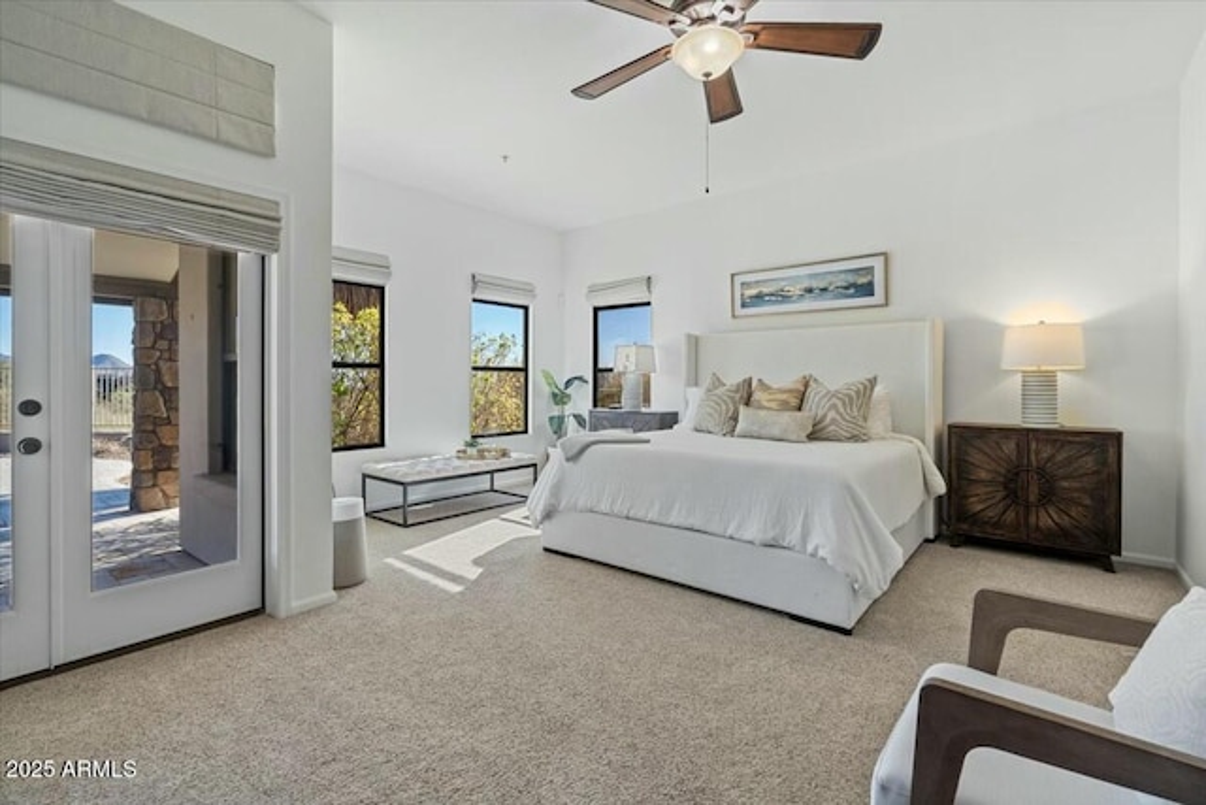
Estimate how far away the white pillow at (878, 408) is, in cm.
407.0
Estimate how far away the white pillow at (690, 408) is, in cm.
498.4
